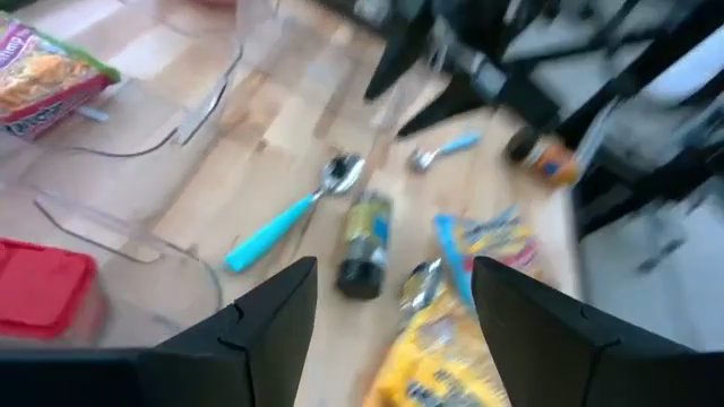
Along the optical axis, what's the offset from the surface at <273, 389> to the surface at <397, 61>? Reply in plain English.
Estimated 22.9 cm.

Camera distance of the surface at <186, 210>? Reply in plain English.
Around 33.2 cm.

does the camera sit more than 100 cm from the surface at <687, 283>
Yes.

